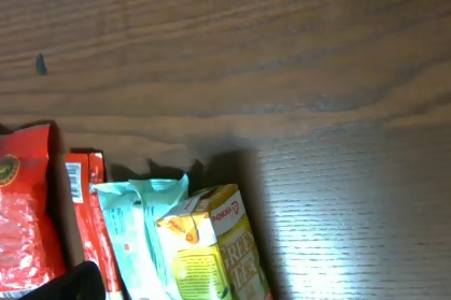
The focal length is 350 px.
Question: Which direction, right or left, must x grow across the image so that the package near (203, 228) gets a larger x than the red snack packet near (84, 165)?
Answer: Right

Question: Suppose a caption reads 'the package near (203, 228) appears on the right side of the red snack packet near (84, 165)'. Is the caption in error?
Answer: No

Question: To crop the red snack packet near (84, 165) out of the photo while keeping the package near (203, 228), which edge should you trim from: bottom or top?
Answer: Top

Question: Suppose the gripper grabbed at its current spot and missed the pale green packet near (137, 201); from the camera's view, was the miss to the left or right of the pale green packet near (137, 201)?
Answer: Right

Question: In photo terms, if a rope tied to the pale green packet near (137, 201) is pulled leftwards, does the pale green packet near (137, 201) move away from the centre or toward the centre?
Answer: Away from the centre

